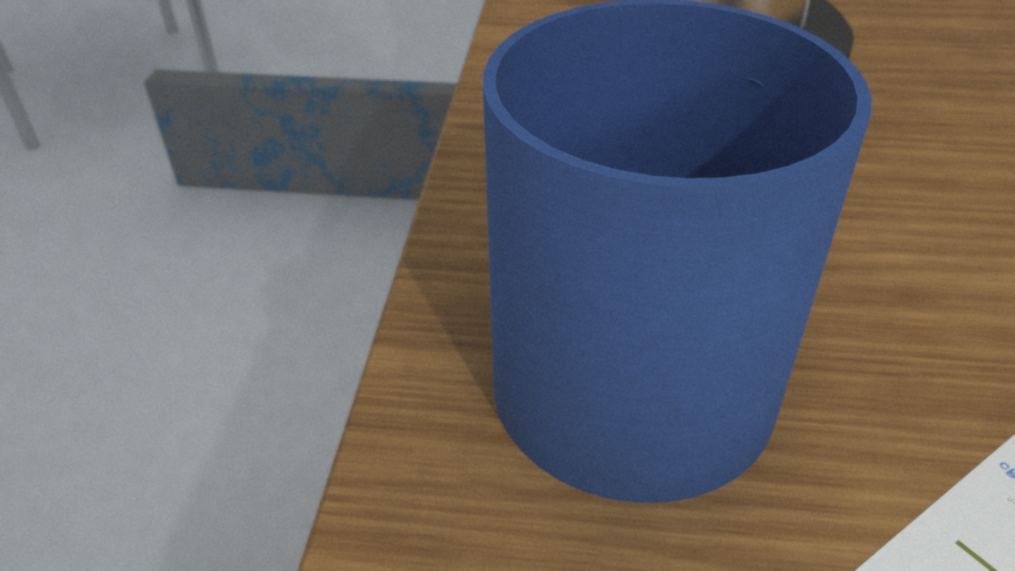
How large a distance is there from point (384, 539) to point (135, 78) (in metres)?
1.949

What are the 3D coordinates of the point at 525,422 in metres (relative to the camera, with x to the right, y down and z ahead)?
(0.005, 0.038, 0.236)

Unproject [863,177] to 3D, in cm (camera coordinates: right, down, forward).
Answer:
(14.6, -4.4, 34.8)

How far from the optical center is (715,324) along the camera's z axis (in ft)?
0.619

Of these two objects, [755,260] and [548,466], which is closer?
[755,260]

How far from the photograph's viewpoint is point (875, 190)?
0.341 m

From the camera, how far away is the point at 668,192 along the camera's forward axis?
16.5cm

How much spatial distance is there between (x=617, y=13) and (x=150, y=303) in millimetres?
1281

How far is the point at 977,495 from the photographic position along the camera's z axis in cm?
23.3

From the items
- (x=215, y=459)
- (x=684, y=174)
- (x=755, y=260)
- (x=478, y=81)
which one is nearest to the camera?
(x=755, y=260)

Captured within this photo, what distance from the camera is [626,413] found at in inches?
8.24

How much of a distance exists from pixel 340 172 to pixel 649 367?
1.391 m

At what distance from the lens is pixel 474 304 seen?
0.294m

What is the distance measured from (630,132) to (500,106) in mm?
76

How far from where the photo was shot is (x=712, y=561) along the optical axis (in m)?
0.220

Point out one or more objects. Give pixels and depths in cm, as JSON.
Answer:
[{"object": "mug", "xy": [653, 269], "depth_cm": 17.8}]

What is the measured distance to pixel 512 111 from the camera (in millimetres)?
221

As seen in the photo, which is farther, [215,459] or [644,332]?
[215,459]
